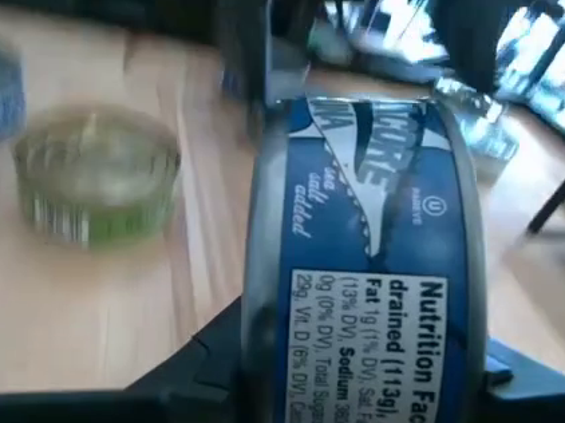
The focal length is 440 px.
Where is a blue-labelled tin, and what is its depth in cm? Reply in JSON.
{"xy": [358, 265], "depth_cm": 6.4}
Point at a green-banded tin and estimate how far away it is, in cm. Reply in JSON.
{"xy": [97, 173], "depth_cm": 22.9}
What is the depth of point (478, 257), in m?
0.065
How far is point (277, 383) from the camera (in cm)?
6.4
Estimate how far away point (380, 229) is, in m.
0.065
